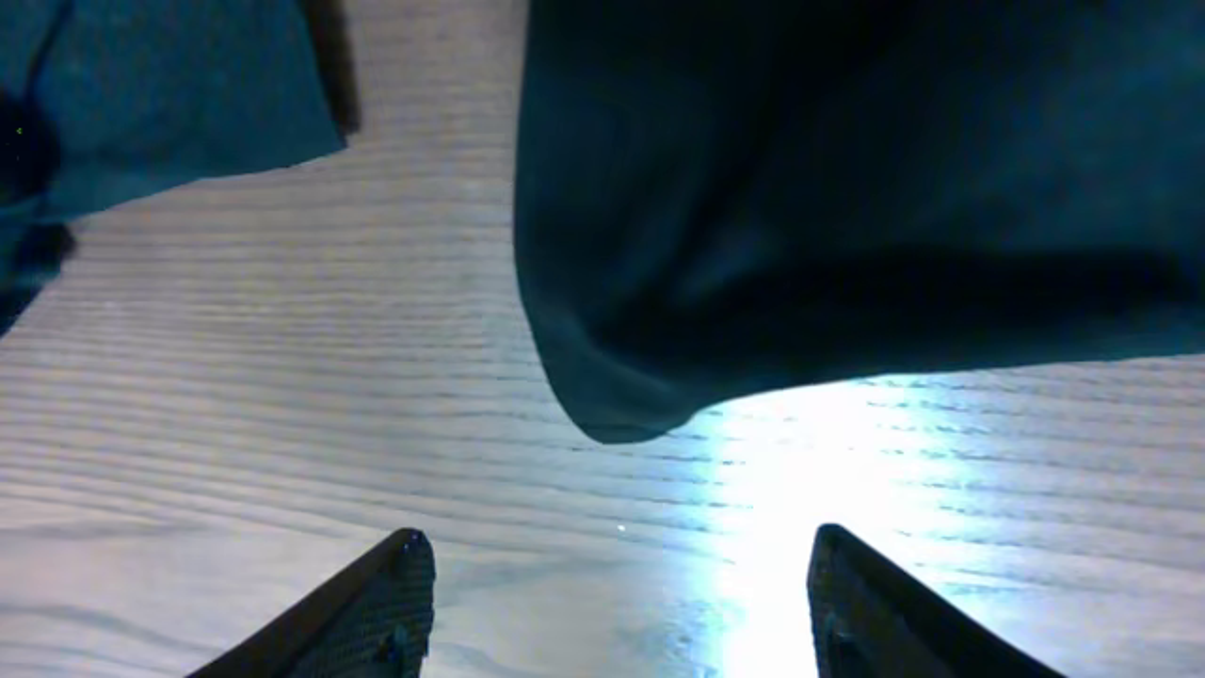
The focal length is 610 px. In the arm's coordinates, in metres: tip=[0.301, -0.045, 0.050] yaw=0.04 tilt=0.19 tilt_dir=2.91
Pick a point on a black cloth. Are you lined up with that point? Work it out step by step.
Black cloth: pixel (859, 187)
Where the gripper would land: (644, 398)
Gap right in the image ≈ 0.041 m
Gap up in the image ≈ 0.049 m
Image right, in the arm's axes = (cos(yaw), sin(yaw)) = (cos(0.04), sin(0.04)) = (0.999, 0.040)
Image up, in the arm's axes = (-sin(yaw), cos(yaw)) = (-0.040, 0.999)
Move = gap right × image right + gap up × image up = 0.041 × (0.999, 0.040) + 0.049 × (-0.040, 0.999) = (0.039, 0.051) m
Target = tip + move = (0.301, -0.045) + (0.039, 0.051) = (0.340, 0.006) m
Length of the move = √(0.039² + 0.051²) = 0.064 m
Lined up (within 0.02 m)? 0.064 ≥ 0.02, so no
